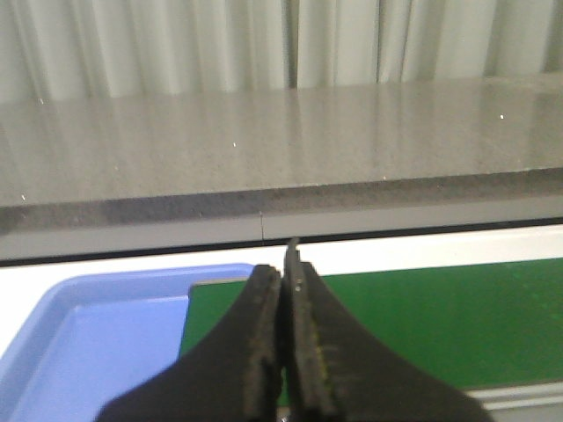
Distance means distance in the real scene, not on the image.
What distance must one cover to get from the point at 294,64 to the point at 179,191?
70.7 cm

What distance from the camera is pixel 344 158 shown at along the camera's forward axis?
2.232ft

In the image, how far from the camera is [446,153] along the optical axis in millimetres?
667

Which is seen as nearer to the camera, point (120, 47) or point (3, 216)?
point (3, 216)

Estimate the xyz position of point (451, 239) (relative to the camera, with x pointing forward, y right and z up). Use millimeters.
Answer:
(624, 244, -69)

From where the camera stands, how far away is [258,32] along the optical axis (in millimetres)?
1141

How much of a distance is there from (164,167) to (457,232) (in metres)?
0.46

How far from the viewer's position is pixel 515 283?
0.42m

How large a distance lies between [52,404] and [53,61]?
37.28 inches

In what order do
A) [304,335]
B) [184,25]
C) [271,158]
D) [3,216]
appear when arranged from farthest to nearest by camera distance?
1. [184,25]
2. [271,158]
3. [3,216]
4. [304,335]

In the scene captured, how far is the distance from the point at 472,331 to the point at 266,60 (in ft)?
3.11

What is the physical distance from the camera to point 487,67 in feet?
4.03

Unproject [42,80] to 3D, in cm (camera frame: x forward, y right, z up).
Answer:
(112.9, -62.2, 28.8)

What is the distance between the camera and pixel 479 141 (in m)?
0.70

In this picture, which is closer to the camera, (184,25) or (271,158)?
(271,158)

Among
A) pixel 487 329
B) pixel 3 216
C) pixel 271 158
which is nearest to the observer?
pixel 487 329

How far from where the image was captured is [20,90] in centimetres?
113.8

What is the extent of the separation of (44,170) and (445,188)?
0.62 metres

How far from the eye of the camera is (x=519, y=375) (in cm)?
32.6

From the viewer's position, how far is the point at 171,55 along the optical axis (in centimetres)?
112.8

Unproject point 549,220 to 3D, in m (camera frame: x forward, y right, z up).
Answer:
(0.645, 0.396, -0.043)

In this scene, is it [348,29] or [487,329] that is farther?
[348,29]

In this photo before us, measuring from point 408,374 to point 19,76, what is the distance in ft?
4.29
